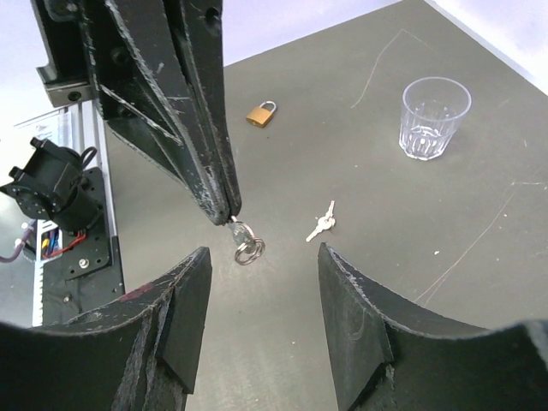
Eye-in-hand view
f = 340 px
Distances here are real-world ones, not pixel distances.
Can you measure pixel (181,317) to pixel (509,234)? Tell me briefly.
The 3D distance between pixel (181,317) and pixel (509,234) comes to 45.9 cm.
Can you measure pixel (93,153) to pixel (397,154)? Tell me briefly.
The 3D distance between pixel (93,153) and pixel (397,154) comes to 48.1 cm.
Can you measure pixel (384,236) to pixel (229,54)? Tell me briefly.
The 3D distance between pixel (384,236) and pixel (229,54) comes to 52.9 cm.
Give the depth of pixel (93,153) relative to the camera. Tell me briefly.
Looking through the camera, pixel (93,153) is about 54.0 cm away.
Between pixel (229,54) and pixel (448,185), which is further from where the shot was taken? Use a full sentence.
Between pixel (448,185) and pixel (229,54), the greater distance from the camera belongs to pixel (229,54).
Between pixel (397,154) and pixel (509,234), which is at greater depth? Use a full sentence.
Of the pair pixel (397,154) and pixel (509,234), the one farther out is pixel (397,154).
